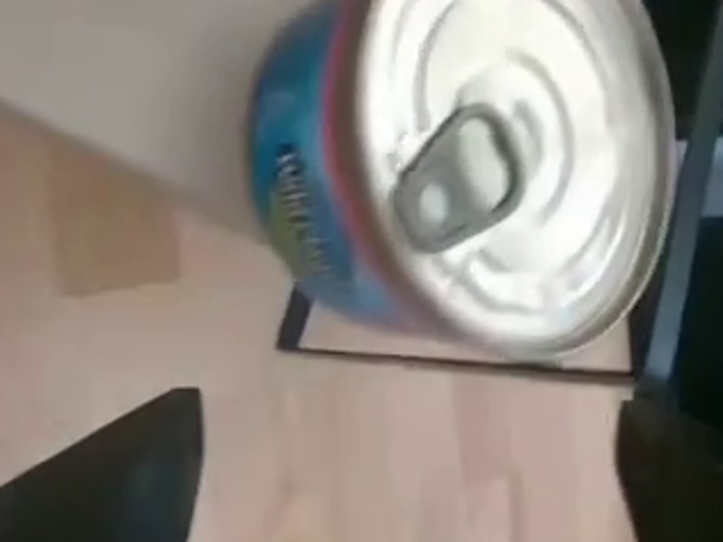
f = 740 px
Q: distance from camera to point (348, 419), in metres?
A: around 0.343 m
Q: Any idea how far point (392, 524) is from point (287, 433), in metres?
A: around 0.080 m
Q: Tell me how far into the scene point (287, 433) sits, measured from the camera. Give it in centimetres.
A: around 32.3 cm
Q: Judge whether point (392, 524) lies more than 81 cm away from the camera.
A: nope
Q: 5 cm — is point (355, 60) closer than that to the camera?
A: nope
